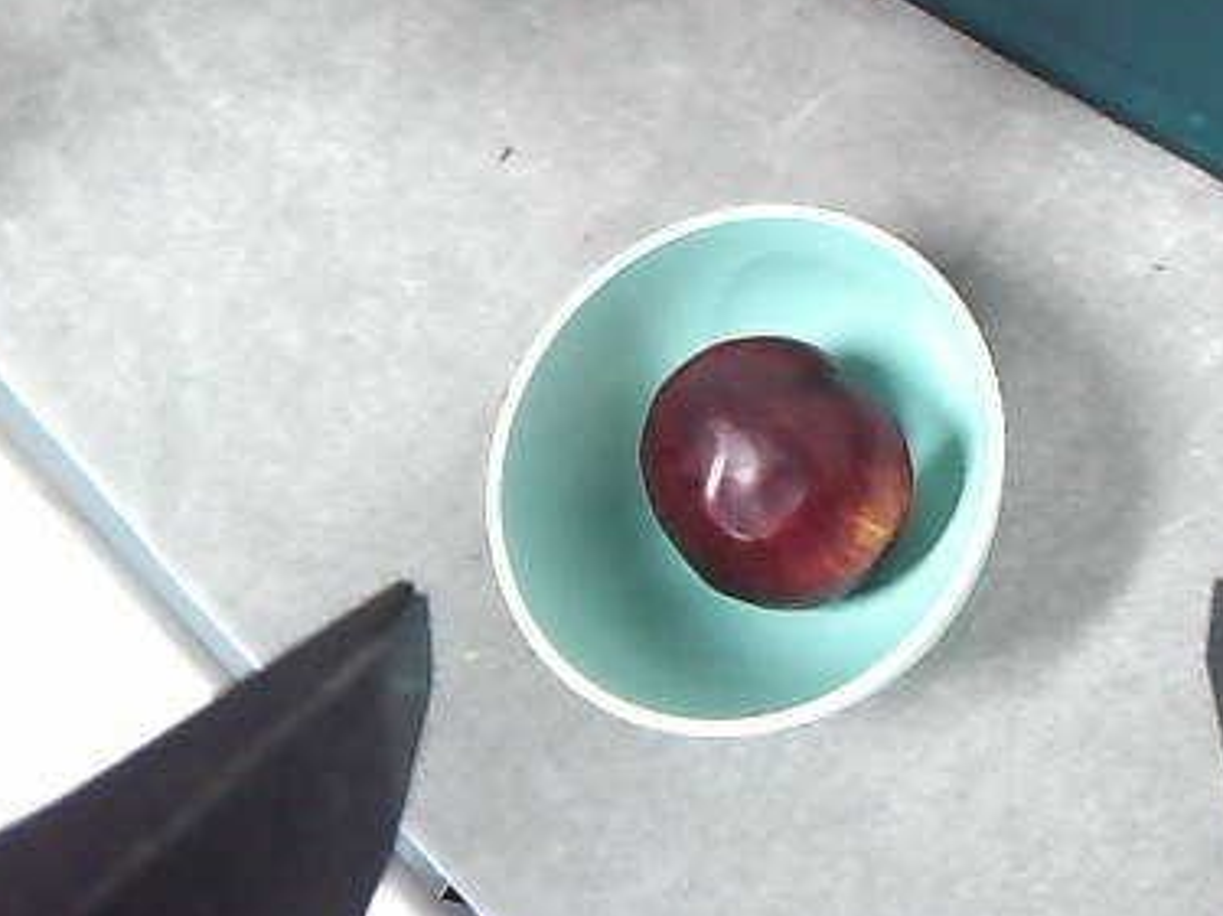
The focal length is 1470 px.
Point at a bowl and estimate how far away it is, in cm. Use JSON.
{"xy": [657, 650], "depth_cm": 33.7}
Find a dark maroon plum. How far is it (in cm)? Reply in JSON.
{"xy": [781, 480], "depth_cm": 31.9}
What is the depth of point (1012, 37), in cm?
40.1
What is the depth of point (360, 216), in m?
0.45
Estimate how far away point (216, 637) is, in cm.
41.5
